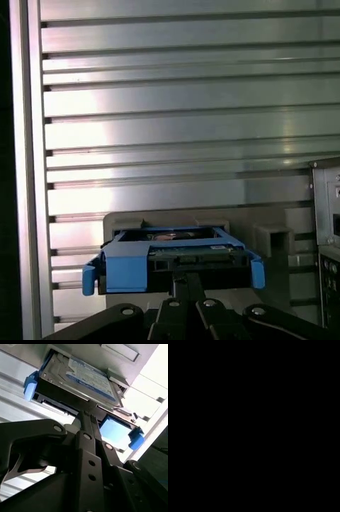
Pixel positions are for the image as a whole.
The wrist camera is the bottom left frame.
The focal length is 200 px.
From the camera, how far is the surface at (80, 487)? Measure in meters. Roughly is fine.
Somewhere near 0.07 meters.

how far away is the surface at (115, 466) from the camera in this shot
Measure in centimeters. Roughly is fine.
Depth: 10 centimeters.

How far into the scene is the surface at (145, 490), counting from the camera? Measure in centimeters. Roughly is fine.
About 11 centimeters from the camera.

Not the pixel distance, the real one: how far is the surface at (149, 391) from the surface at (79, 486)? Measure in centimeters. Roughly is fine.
approx 29 centimeters

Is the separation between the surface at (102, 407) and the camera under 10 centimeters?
No

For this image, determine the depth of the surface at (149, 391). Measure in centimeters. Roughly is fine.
Somewhere near 33 centimeters.

